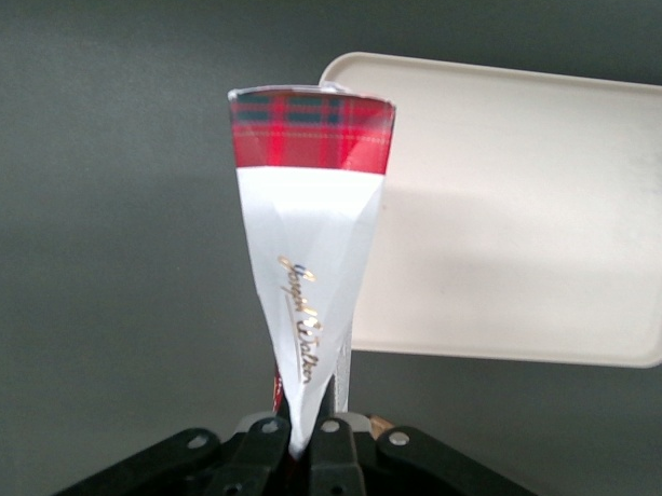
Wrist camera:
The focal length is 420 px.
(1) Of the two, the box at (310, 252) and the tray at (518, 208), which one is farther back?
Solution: tray
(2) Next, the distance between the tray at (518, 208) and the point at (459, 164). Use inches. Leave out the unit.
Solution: 2.8
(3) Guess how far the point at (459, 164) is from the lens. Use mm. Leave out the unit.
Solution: 380
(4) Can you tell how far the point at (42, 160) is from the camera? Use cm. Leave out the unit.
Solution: 37.1
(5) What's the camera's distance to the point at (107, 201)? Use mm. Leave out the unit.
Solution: 379
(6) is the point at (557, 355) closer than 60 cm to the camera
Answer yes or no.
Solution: Yes.
